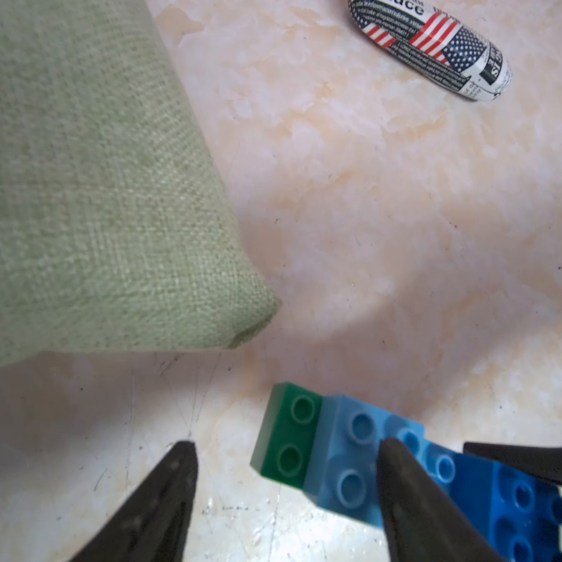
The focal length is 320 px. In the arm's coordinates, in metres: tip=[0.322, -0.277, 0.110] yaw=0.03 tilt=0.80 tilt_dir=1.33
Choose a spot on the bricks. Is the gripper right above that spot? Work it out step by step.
Bricks: pixel (344, 454)
Going straight down, the gripper lands at: (270, 443)
Error right in the picture ≈ 0.020 m
Error up in the picture ≈ -0.001 m
Picture right, in the arm's axes = (cos(yaw), sin(yaw)) = (cos(0.03), sin(0.03)) = (1.000, 0.030)
Picture up, in the arm's axes = (-sin(yaw), cos(yaw)) = (-0.030, 1.000)
Move = error right × picture right + error up × picture up = 0.020 × (1.000, 0.030) + (-0.001) × (-0.030, 1.000) = (0.020, 0.000) m
Target = tip + move = (0.322, -0.277) + (0.020, 0.000) = (0.342, -0.277) m
Length of the move = √(0.020² + 0.000²) = 0.02000 m
Lined up (within 0.02 m)? 0.02000 ≥ 0.02, so no
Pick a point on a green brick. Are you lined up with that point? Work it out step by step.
Green brick: pixel (287, 438)
Going straight down, the gripper lands at: (270, 443)
Error right in the picture ≈ 0.006 m
Error up in the picture ≈ 0.002 m
Picture right, in the arm's axes = (cos(yaw), sin(yaw)) = (cos(0.03), sin(0.03)) = (1.000, 0.030)
Picture up, in the arm's axes = (-sin(yaw), cos(yaw)) = (-0.030, 1.000)
Move = error right × picture right + error up × picture up = 0.006 × (1.000, 0.030) + 0.002 × (-0.030, 1.000) = (0.006, 0.002) m
Target = tip + move = (0.322, -0.277) + (0.006, 0.002) = (0.328, -0.275) m
Length of the move = √(0.006² + 0.002²) = 0.006 m
Lined up (within 0.02 m)? 0.006 < 0.02, so yes
